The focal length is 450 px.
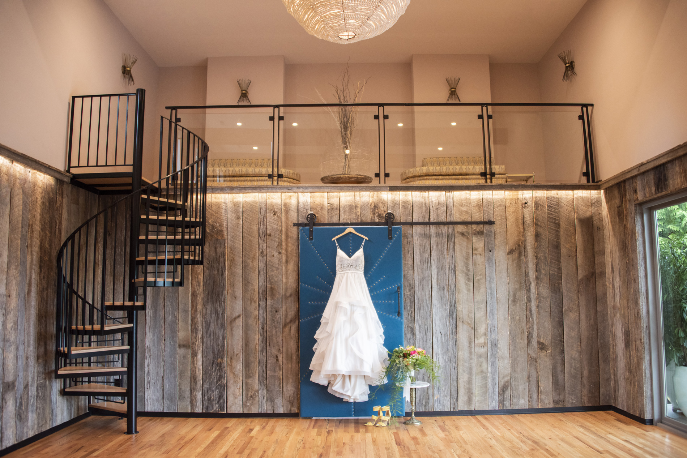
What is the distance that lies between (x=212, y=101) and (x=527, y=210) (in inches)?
185

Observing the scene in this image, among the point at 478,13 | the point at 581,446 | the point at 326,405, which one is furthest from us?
the point at 478,13

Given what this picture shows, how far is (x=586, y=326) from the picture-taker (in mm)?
4844

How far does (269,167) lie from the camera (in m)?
4.99

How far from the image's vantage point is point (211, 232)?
195 inches

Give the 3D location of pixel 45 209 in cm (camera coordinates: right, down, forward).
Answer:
(-274, -18, 412)

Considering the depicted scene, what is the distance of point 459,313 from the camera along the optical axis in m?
4.82

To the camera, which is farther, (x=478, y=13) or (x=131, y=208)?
(x=478, y=13)

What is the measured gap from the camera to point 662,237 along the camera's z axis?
4.20 m

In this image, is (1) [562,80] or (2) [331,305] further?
(1) [562,80]

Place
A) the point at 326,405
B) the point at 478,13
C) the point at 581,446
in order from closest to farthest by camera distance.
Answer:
the point at 581,446 → the point at 326,405 → the point at 478,13

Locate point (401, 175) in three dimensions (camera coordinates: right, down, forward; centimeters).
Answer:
(65, -60, 504)

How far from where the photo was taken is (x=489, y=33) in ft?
20.4

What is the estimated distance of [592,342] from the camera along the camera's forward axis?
482 cm

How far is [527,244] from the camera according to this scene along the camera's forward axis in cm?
495

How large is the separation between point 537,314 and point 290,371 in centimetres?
273

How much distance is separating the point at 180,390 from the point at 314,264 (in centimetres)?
194

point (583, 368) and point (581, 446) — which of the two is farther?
point (583, 368)

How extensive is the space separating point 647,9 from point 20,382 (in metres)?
6.54

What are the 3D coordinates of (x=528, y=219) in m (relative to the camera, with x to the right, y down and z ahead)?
(2.05, -0.10, 4.98)

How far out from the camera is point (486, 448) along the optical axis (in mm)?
3762

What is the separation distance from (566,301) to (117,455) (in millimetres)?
4560

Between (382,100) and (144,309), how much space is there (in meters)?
4.56
